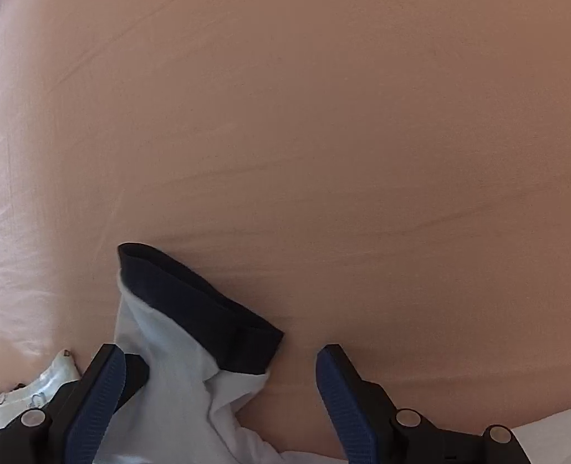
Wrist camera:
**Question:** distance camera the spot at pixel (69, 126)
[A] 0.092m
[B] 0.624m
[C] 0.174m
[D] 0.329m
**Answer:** C

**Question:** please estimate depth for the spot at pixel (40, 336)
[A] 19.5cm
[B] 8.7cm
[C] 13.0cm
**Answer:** A

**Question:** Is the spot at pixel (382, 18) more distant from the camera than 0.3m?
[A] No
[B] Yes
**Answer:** A

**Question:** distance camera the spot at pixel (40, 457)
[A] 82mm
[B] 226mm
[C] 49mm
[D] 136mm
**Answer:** C

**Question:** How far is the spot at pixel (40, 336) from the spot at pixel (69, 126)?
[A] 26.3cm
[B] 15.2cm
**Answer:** B

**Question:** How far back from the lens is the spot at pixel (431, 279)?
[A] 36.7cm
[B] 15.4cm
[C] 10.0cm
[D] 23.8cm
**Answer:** C

